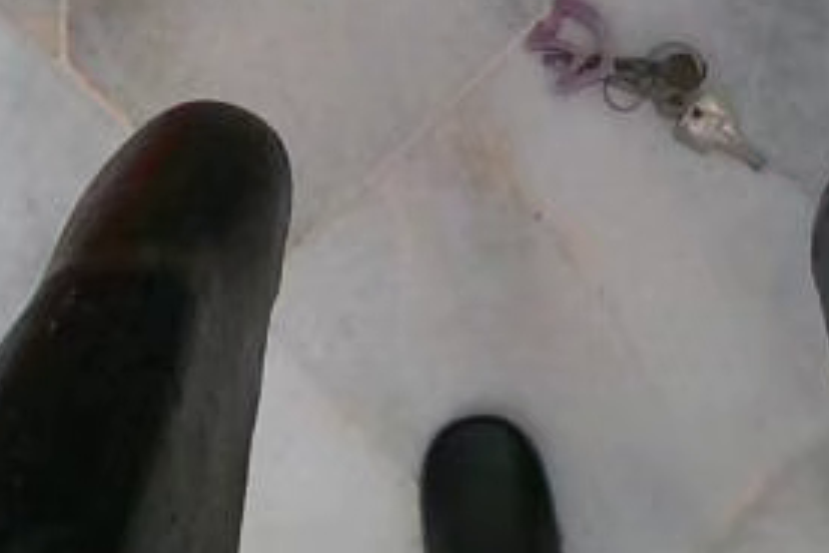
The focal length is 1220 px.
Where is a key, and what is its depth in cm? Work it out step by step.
Position in the image: (704, 127)
Edge pixels: (686, 106), (741, 161)
Span in the image = √((741 − 686)² + (161 − 106)²) = 78 px
Actual span ≈ 4.4 cm
Depth = focal length × actual span ÷ span in the image = 1220 × 4.4 ÷ 78 = 68.8 cm
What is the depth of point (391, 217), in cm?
68.6
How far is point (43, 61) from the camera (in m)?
0.702
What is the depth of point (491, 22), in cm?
70.3
